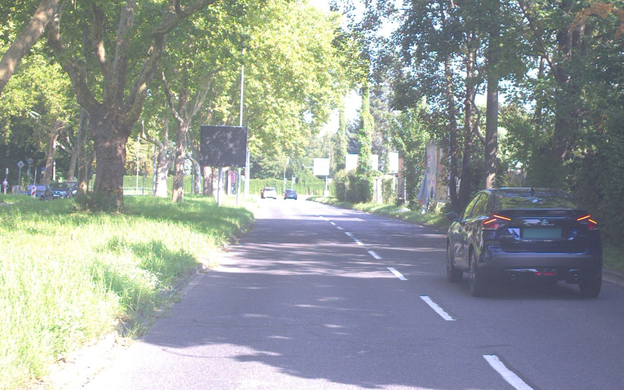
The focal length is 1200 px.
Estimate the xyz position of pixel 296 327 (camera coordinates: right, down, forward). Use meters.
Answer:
(-0.17, 1.47, 13.41)

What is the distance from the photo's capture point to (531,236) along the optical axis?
15.6 m

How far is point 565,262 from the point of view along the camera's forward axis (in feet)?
50.7

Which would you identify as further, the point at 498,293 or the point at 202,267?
the point at 202,267

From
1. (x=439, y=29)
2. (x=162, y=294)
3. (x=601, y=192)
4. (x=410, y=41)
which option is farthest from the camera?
(x=410, y=41)

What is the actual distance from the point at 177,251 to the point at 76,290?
8.23 m

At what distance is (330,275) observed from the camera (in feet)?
68.5

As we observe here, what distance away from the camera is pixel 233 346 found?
11756mm

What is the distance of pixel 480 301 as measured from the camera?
1633 centimetres

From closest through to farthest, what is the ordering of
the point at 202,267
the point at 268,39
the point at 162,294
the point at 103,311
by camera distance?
the point at 103,311 < the point at 162,294 < the point at 202,267 < the point at 268,39

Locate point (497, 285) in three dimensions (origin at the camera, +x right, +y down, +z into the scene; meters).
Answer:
(2.46, 1.19, 15.88)

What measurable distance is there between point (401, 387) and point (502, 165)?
94.0ft

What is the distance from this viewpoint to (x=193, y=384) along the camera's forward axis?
31.2 feet

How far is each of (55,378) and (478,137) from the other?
3512 cm

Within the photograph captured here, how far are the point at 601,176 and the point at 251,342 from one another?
14731mm

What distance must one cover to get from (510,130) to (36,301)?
28.8m

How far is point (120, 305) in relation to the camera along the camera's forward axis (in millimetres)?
12678

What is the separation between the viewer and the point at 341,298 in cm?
1675

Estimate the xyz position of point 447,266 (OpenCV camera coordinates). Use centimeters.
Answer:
(261, 138, 2319)

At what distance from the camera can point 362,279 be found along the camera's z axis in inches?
791

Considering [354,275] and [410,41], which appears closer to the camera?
[354,275]

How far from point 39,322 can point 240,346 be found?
2479 millimetres

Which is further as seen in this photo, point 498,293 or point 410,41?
point 410,41
